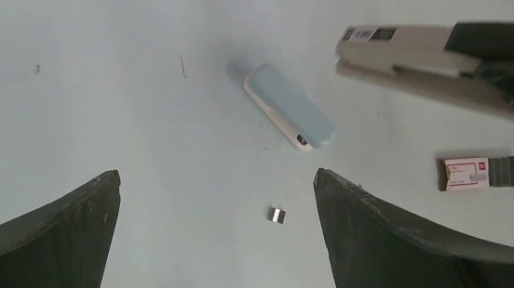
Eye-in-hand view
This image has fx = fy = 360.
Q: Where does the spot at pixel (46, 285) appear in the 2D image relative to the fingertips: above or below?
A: below
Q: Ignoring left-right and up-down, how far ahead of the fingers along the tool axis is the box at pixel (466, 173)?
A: approx. 163 millimeters
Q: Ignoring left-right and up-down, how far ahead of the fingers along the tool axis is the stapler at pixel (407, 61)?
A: approx. 123 millimeters
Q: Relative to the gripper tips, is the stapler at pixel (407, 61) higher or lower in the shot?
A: higher
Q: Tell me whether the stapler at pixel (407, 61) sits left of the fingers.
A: no
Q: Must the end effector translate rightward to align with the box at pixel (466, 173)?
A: yes
